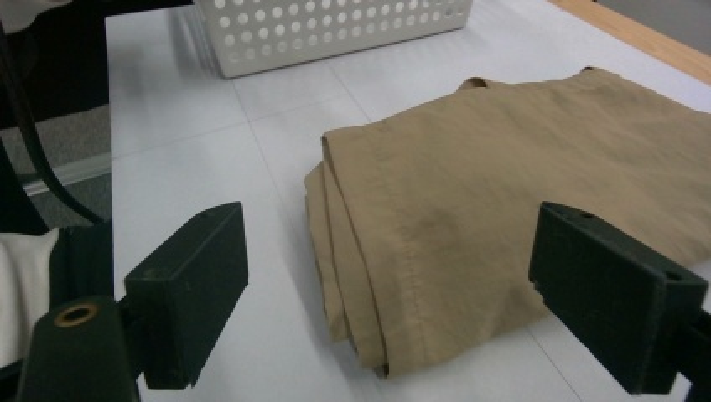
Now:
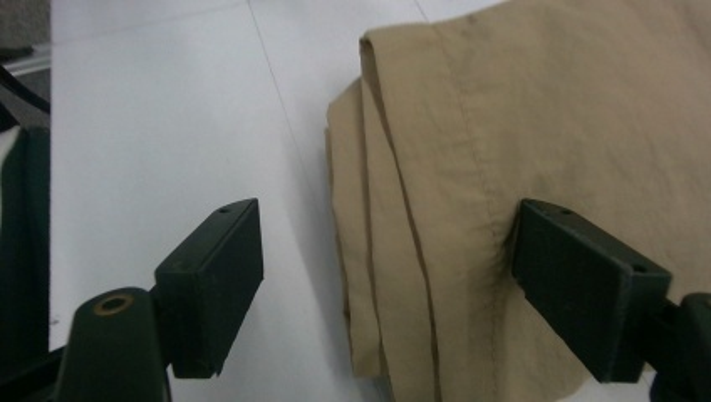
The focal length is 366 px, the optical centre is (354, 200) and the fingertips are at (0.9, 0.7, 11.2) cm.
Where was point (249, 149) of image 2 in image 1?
[253, 215]
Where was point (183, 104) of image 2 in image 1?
[204, 190]
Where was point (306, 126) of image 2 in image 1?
[292, 197]
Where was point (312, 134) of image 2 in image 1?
[296, 202]
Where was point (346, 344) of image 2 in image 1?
[324, 321]
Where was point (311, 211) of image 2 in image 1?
[298, 251]
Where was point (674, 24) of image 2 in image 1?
[500, 116]
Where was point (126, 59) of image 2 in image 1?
[163, 164]
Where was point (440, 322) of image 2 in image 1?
[377, 288]
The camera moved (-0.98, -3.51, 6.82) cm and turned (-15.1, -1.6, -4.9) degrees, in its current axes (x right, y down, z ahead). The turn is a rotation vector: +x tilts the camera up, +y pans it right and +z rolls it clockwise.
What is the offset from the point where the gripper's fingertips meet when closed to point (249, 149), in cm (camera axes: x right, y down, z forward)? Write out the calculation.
In image 1: (253, 215)
Lens distortion: small
Corrected for the turn = (253, 215) rotated by (15.1, 1.6, 4.9) degrees = (265, 109)
Shift in y = 109 − 149 = -40 px
Pixels from centre = 109 − 200 = -91 px
Depth = (focal length × move down − pixels from centre × move ahead) / shift = (366 × (-3.51) − (-91) × 6.82) / (-40) = (-1284.66 − (-620.62)) / (-40) = -664.04 / (-40) = 16.6 cm
Right of the camera = (x − centre x) × depth / focal length = (249 − 354) × 16.6 / 366 = -4.8 cm
Down from the camera = (y − centre y) × depth / focal length = (149 − 200) × 16.6 / 366 = -2.3 cm
From the fingertips = (right, down, depth) − fingertips = (-4.8, -2.3, 16.6) − (0.9, 0.7, 11.2) = (-5.7, -3.0, 5.4) cm
Is that point where the fingertips would close? no
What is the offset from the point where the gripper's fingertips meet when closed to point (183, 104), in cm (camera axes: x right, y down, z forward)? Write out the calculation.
In image 1: (204, 190)
Lens distortion: small
Corrected for the turn = (204, 190) rotated by (15.1, 1.6, 4.9) degrees = (215, 78)
Shift in x = 215 − 183 = 32 px
Pixels from centre = 215 − 354 = -139 px
Depth = (focal length × move right − pixels from centre × move ahead) / shift = (366 × (-0.98) − (-139) × 6.82) / 32 = (-358.68 − (-947.98)) / 32 = 589.3 / 32 = 18.4 cm
Right of the camera = (x − centre x) × depth / focal length = (183 − 354) × 18.4 / 366 = -8.6 cm
Down from the camera = (y − centre y) × depth / focal length = (104 − 200) × 18.4 / 366 = -4.8 cm
From the fingertips = (right, down, depth) − fingertips = (-8.6, -4.8, 18.4) − (0.9, 0.7, 11.2) = (-9.5, -5.5, 7.2) cm
Is that point where the fingertips would close? no
